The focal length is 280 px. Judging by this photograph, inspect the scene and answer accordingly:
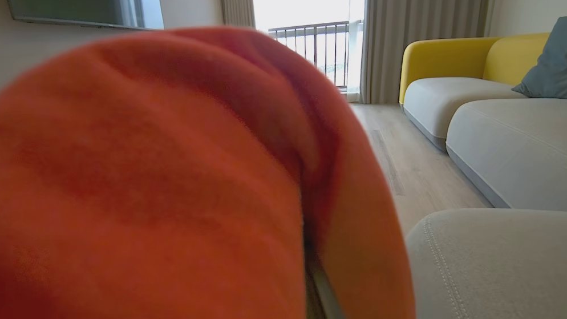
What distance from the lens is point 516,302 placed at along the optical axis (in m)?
0.308

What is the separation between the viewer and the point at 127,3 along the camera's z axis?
4.964 feet

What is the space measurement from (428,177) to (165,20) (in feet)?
6.672

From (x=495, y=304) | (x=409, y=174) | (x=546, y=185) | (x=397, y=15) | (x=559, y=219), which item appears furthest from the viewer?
(x=397, y=15)

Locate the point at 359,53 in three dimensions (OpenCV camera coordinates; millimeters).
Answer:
(825, -1144, 3115)

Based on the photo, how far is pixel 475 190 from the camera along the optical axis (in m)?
1.221

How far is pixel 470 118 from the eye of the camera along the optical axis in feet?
4.134

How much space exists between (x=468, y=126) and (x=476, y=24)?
231.4 cm

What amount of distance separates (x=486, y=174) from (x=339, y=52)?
2456 millimetres

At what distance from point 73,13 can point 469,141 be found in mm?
1825

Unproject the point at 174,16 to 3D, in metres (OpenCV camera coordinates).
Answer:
(-0.854, -1.117, 2.158)

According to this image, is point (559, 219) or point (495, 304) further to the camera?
point (559, 219)

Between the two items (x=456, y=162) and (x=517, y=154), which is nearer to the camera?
(x=517, y=154)

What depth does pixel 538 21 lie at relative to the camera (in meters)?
2.097

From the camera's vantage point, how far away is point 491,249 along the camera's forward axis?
1.270ft

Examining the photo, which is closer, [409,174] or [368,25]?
[409,174]

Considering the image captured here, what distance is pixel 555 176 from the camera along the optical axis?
739 millimetres

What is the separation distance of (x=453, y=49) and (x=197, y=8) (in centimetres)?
220.3

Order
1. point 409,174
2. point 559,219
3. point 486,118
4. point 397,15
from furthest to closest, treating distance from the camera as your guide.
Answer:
point 397,15 → point 409,174 → point 486,118 → point 559,219

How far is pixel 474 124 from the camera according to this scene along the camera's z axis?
1208 millimetres

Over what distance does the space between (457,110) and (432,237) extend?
3.982 ft

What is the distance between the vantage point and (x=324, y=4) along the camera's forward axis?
3058 mm

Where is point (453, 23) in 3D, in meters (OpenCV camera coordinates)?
(1.728, -1.385, 2.921)
